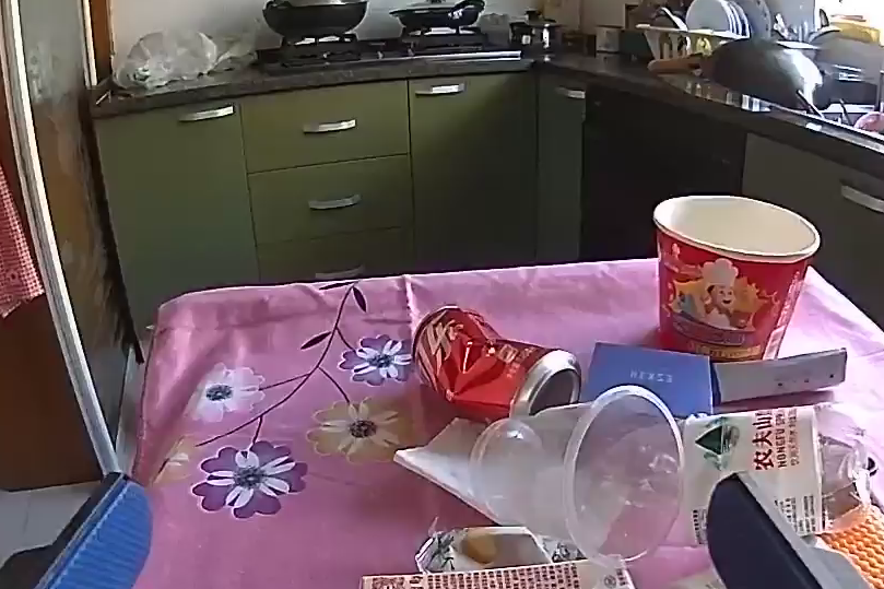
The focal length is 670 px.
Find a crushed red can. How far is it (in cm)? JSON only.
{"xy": [484, 374], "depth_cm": 41.4}
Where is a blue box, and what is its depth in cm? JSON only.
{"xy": [679, 379], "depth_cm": 38.2}
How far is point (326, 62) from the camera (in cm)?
182.2
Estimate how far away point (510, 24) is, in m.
2.040
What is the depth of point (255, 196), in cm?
179.6
